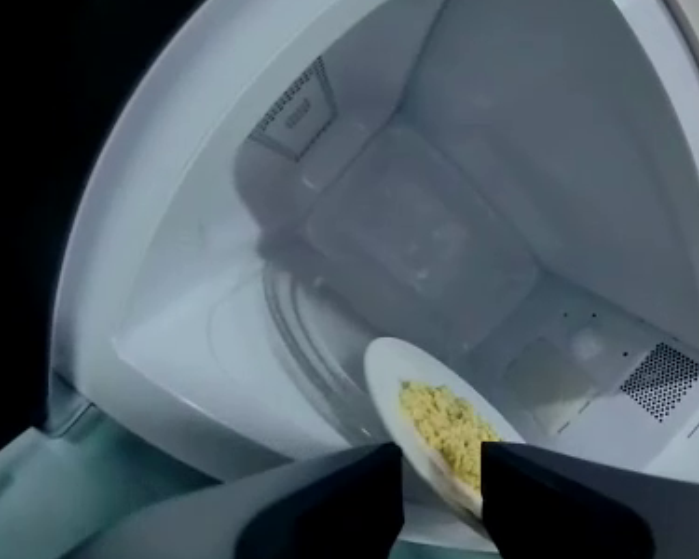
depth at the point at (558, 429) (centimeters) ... 18
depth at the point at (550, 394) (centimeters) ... 21
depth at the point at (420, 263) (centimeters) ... 34
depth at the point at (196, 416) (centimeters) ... 9
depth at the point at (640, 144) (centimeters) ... 7
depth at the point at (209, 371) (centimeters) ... 10
